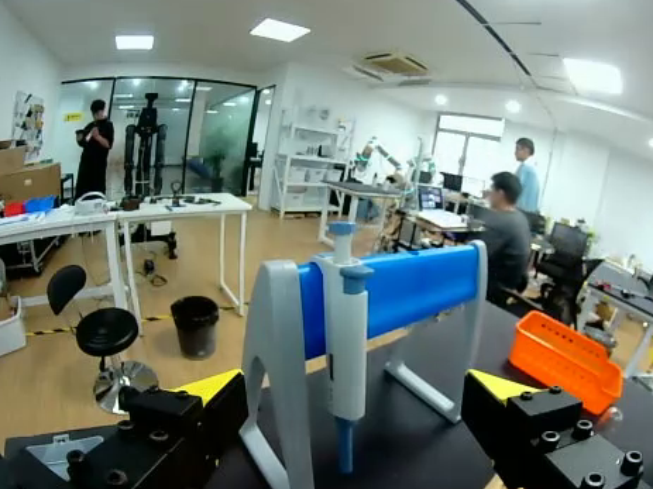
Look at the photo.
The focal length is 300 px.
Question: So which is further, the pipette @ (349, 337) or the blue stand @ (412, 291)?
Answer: The blue stand

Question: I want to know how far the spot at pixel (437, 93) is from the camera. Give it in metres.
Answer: 4.40 m

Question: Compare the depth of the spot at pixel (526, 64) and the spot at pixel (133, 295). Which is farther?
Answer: The spot at pixel (526, 64)

